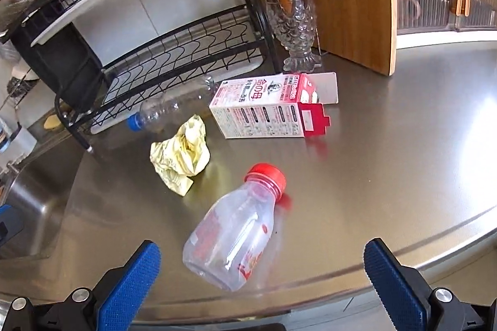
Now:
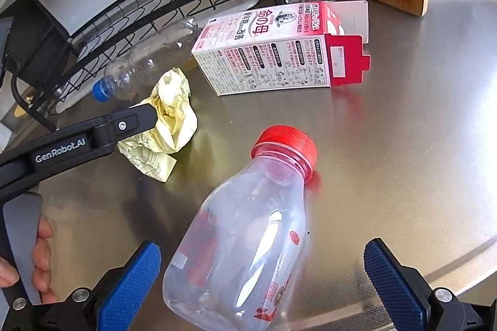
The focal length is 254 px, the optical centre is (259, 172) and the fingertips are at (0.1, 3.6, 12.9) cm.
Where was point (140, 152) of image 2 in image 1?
[168, 173]
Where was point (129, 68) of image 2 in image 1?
[159, 109]
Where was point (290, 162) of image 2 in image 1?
[268, 186]
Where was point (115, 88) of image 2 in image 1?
[146, 122]
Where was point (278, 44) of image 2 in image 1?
[267, 107]
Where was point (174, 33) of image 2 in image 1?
[196, 86]
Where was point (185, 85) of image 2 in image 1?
[202, 129]
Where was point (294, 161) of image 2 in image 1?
[270, 186]
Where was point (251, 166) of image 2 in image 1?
[243, 186]
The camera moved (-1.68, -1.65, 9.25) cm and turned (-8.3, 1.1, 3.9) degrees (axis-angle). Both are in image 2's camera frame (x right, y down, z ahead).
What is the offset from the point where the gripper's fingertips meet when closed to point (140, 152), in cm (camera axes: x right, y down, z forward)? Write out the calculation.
In image 1: (168, 173)
Lens distortion: too large to triangulate
Depth by eye ~ 18.6 cm
Right of the camera ~ -9.5 cm
Down from the camera ~ -1.6 cm
From the fingertips = (right, down, depth) - fingertips = (-9.5, -1.6, 18.6) - (0.1, 3.6, 12.9) = (-9.6, -5.2, 5.7) cm
Between the fingers? no
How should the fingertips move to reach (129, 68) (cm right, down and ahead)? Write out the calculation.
In image 1: (159, 109)
Lens distortion: too large to triangulate
Depth by eye ~ 25.3 cm
Right of the camera ~ -15.4 cm
Down from the camera ~ -12.3 cm
From the fingertips = (right, down, depth) - fingertips = (-15.4, -12.3, 25.3) - (0.1, 3.6, 12.9) = (-15.5, -15.9, 12.4) cm
Between the fingers? no
